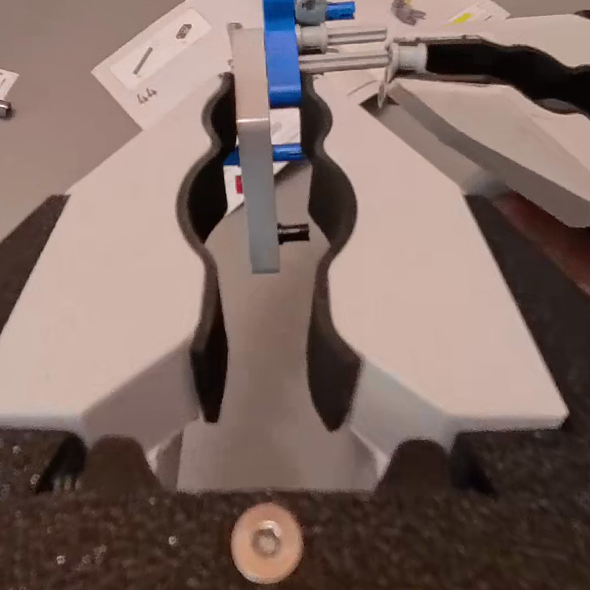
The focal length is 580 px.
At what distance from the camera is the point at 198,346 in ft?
0.246

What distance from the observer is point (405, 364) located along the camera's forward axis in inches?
2.92

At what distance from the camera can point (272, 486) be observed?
0.739 ft

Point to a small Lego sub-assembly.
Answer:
[272,90]

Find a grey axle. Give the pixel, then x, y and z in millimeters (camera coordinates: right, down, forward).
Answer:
(351, 56), at (14, -60, 135)

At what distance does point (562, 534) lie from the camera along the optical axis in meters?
0.060

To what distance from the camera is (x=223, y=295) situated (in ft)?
0.806

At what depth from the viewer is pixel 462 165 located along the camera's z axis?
30.4cm

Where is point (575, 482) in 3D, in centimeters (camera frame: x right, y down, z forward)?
(2.8, 1.7, 6.6)

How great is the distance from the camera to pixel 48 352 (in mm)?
73

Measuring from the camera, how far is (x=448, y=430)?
0.229ft
